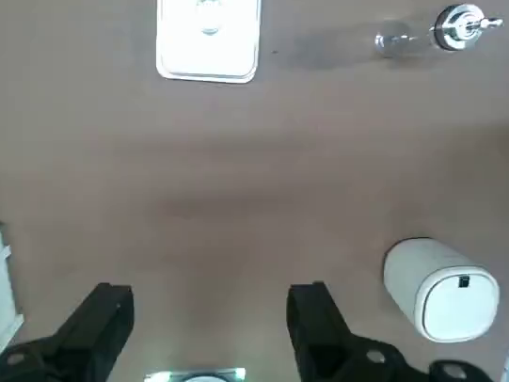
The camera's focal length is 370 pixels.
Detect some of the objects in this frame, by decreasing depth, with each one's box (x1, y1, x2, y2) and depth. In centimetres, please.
1. white cylindrical container: [384, 238, 500, 342]; 55.7 cm
2. clear pump bottle: [375, 4, 503, 58]; 41.8 cm

